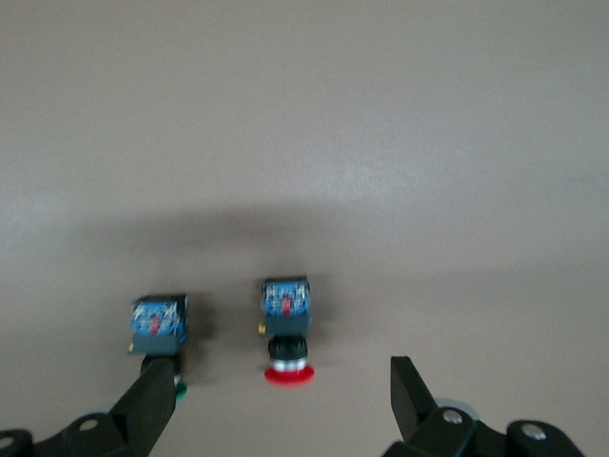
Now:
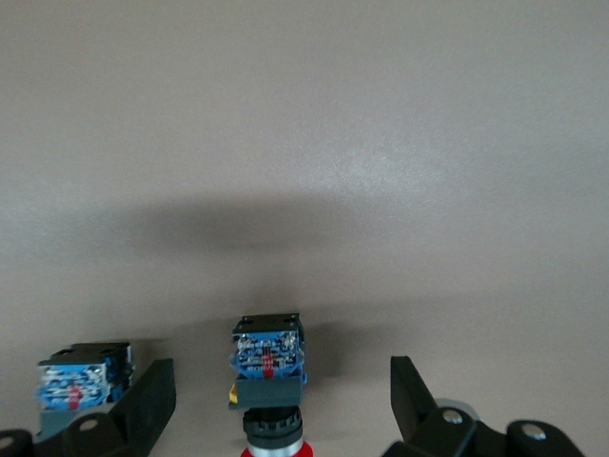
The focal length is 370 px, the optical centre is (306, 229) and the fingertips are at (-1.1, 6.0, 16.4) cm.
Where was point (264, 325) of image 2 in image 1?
[283, 280]
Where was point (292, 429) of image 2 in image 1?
[301, 351]
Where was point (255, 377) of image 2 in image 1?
[277, 315]
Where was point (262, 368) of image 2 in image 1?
[282, 308]
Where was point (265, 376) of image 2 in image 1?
[284, 314]
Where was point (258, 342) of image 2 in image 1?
[280, 291]
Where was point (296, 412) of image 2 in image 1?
[304, 340]
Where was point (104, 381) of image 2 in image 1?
[174, 316]
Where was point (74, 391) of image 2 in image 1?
[155, 323]
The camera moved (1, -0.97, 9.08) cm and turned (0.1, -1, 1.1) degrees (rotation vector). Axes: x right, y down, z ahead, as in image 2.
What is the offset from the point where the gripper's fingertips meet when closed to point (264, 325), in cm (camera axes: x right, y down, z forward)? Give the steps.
Same point in image 1: (283, 280)
Lens distortion: small
With the camera's turn undone = (283, 280) rotated by (-0.1, 1, -1.1) degrees = (290, 281)
Shift in y = 281 − 325 = -44 px
Pixels from centre = 281 − 229 = 52 px
Depth = (focal length × move down − pixels from centre × move ahead) ÷ shift = (370 × (-0.97) − 52 × 9.08) ÷ (-44) = (-358.9 − 472.16) ÷ (-44) = -831.06 ÷ (-44) = 18.9 cm
Right of the camera = (x − centre x) × depth ÷ focal length = (264 − 306) × 18.9 ÷ 370 = -2.1 cm
Down from the camera = (y − centre y) × depth ÷ focal length = (325 − 229) × 18.9 ÷ 370 = 4.9 cm
From the fingertips = (right, down, depth) − fingertips = (-2.1, 4.9, 18.9) − (-1.1, 6.0, 16.4) = (-1.0, -1.1, 2.5) cm
Is that point where the fingertips would close? no
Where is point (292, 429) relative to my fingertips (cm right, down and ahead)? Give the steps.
Same point in image 1: (301, 351)
Lens distortion: small
With the camera's turn undone = (301, 351) rotated by (-0.1, 1, -1.1) degrees = (310, 352)
Shift in y = 352 − 429 = -77 px
Pixels from centre = 352 − 229 = 123 px
Depth = (focal length × move down − pixels from centre × move ahead) ÷ shift = (370 × (-0.97) − 123 × 9.08) ÷ (-77) = (-358.9 − 1116.84) ÷ (-77) = -1475.74 ÷ (-77) = 19.2 cm
Right of the camera = (x − centre x) × depth ÷ focal length = (292 − 306) × 19.2 ÷ 370 = -0.7 cm
Down from the camera = (y − centre y) × depth ÷ focal length = (429 − 229) × 19.2 ÷ 370 = 10.4 cm
From the fingertips = (right, down, depth) − fingertips = (-0.7, 10.4, 19.2) − (-1.1, 6.0, 16.4) = (0.4, 4.4, 2.8) cm
Is that point where the fingertips would close? no
